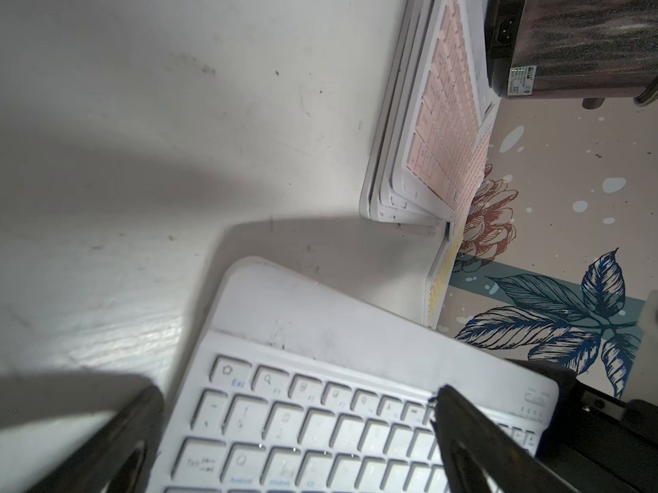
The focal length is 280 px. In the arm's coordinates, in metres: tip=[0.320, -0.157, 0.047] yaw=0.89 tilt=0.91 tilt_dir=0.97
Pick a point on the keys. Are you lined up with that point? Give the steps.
Keys: pixel (309, 427)
Where the gripper would land, going straight down: (280, 386)
Gap right in the image ≈ 0.007 m
Gap up in the image ≈ -0.021 m
Image right, in the arm's axes = (cos(yaw), sin(yaw)) = (cos(0.89), sin(0.89)) = (0.629, 0.777)
Image up, in the arm's axes = (-sin(yaw), cos(yaw)) = (-0.777, 0.629)
Move = gap right · image right + gap up · image up = 0.007 · (0.629, 0.777) + (-0.021) · (-0.777, 0.629) = (0.021, -0.008) m
New position = tip + move = (0.320, -0.157) + (0.021, -0.008) = (0.341, -0.165) m
Distance to move = √(0.021² + (-0.008)²) = 0.022 m
Lined up (within 0.02 m)? 0.022 ≥ 0.02, so no
